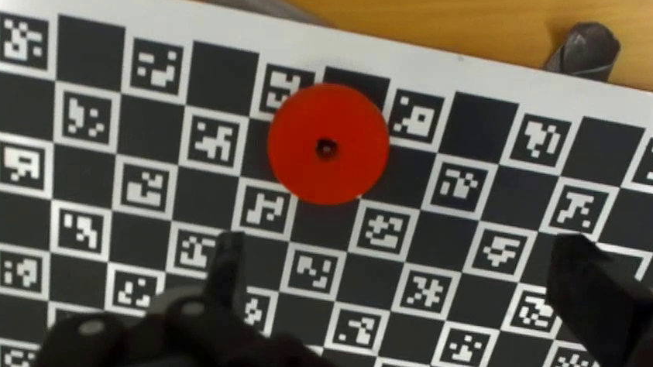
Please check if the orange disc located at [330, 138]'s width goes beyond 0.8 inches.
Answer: yes
